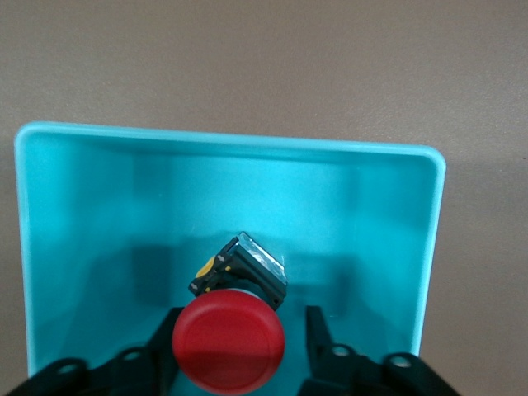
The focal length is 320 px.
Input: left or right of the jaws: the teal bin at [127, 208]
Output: left
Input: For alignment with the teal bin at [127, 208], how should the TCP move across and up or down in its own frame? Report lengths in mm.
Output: 66 mm left, then 57 mm up
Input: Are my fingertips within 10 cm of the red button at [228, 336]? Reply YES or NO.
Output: YES
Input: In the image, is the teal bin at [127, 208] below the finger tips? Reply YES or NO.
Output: NO
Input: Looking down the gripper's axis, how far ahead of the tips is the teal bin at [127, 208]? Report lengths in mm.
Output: about 16 mm
